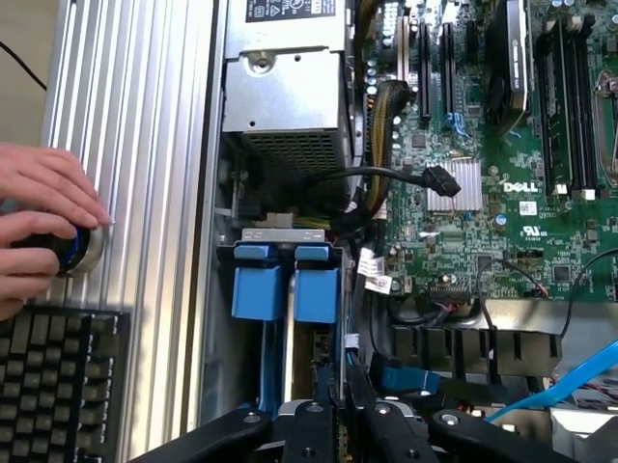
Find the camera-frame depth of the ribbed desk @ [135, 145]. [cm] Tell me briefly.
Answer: Estimated at 40.7 cm.
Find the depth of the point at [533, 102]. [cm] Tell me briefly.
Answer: Estimated at 32.5 cm.
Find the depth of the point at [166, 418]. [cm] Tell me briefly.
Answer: Estimated at 35.5 cm.
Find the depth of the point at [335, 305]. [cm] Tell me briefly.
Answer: Estimated at 19.2 cm.
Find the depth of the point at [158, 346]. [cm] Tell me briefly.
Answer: Estimated at 36.8 cm.
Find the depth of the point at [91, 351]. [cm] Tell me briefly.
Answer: Estimated at 34.7 cm.
